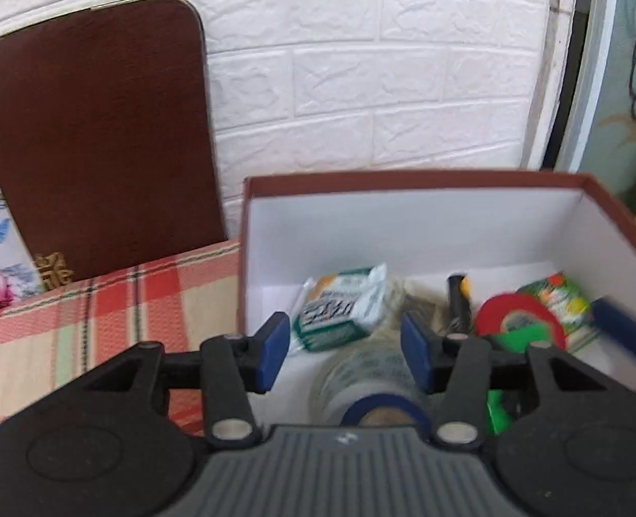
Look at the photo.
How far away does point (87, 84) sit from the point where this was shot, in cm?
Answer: 23.8 centimeters.
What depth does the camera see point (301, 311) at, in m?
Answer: 0.262 meters.
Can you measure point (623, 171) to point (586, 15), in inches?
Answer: 21.0 inches.
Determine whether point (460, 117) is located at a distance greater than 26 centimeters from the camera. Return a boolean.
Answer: True
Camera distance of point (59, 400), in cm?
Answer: 6.3 centimeters.
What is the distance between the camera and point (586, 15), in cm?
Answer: 40.9 centimeters.
